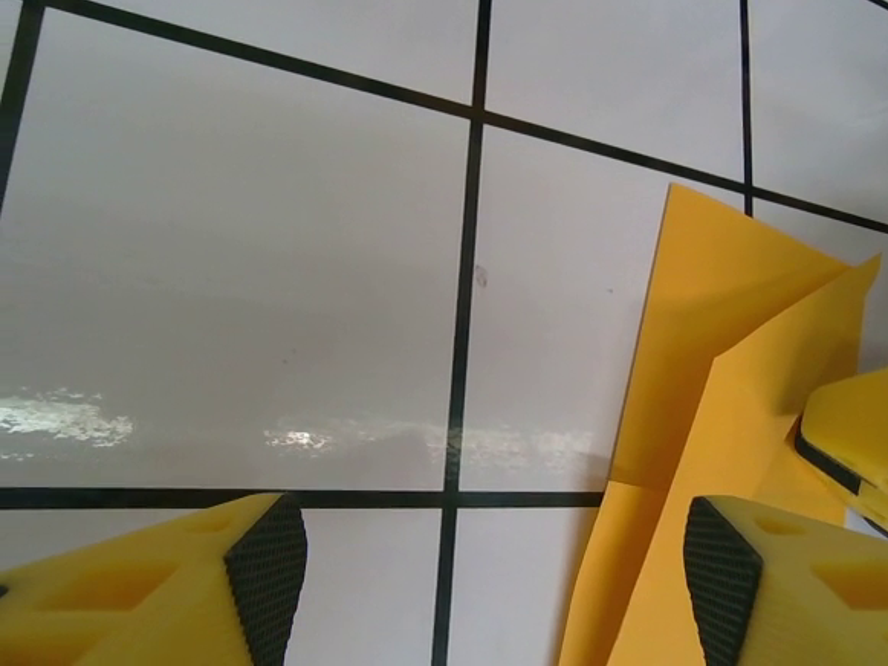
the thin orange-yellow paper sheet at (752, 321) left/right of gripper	right
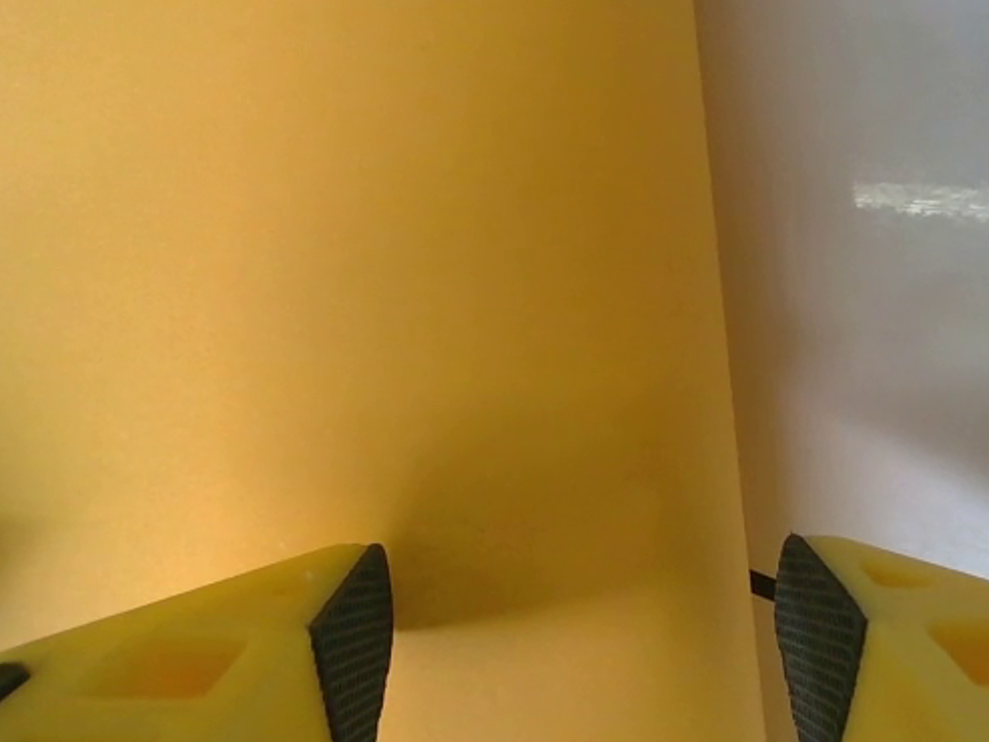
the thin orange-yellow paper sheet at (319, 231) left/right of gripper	left
